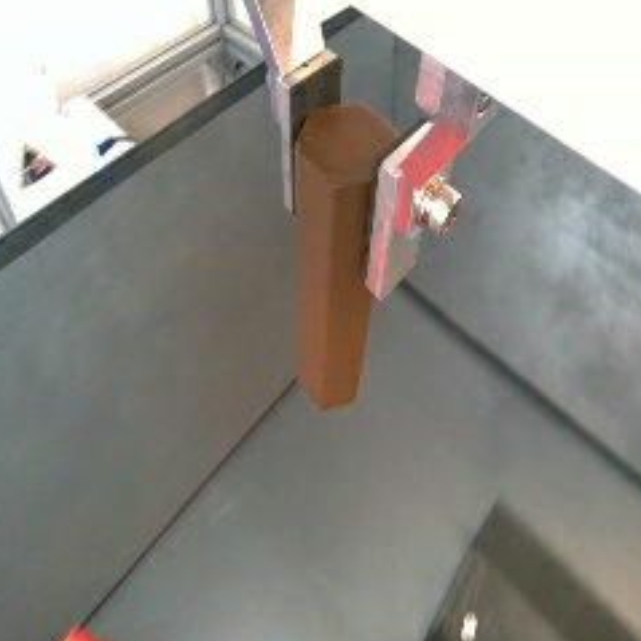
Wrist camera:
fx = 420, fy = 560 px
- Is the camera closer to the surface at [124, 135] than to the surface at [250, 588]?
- Nope.
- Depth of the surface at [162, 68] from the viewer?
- Approximately 782 millimeters.
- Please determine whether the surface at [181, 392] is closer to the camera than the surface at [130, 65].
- Yep.
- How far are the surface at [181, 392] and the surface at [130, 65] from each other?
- Estimated: 611 millimeters.
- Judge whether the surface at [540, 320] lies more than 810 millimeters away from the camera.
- Nope.
